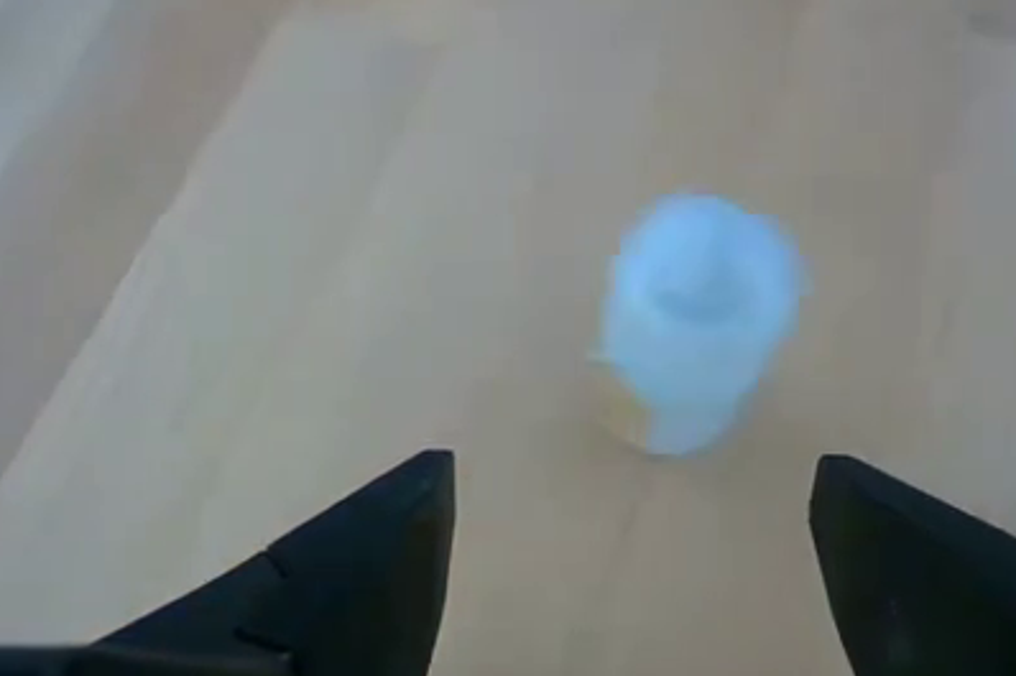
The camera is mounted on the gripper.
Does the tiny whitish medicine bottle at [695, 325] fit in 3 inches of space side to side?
Yes
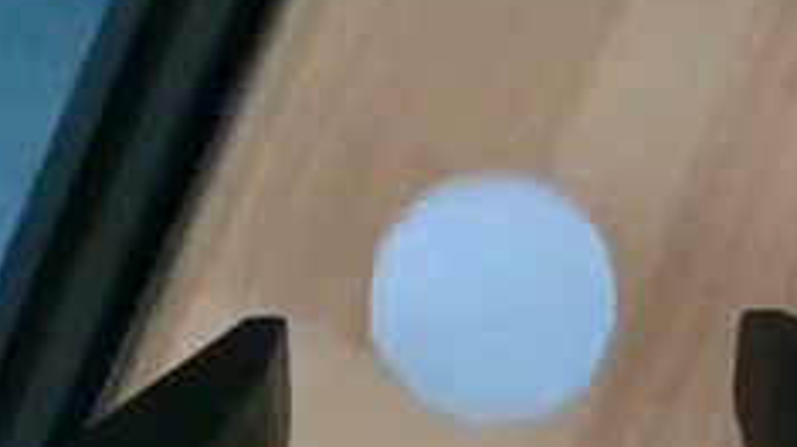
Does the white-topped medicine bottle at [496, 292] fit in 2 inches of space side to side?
Yes
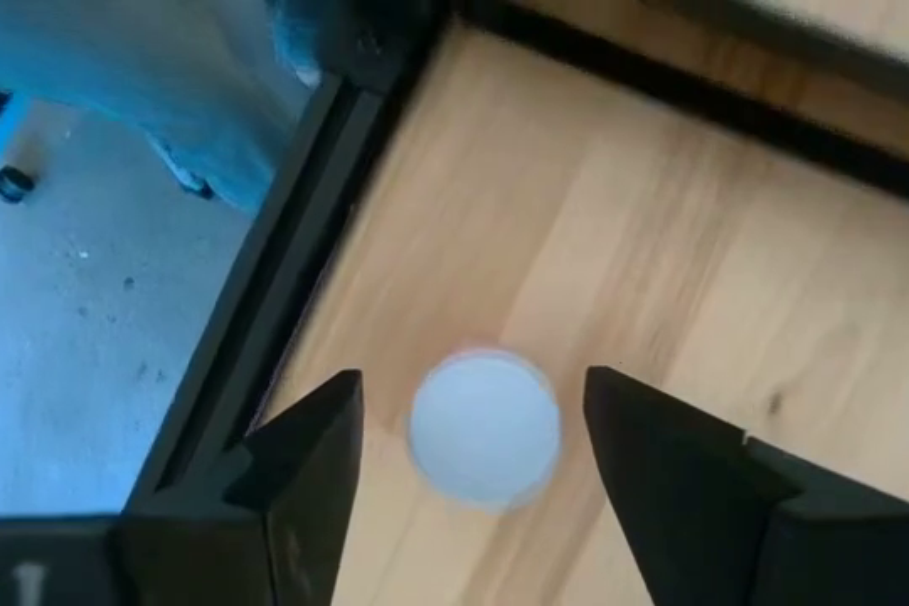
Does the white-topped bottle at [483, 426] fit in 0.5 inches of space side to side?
No
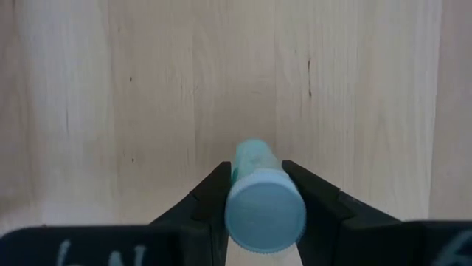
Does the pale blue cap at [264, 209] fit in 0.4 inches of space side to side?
No
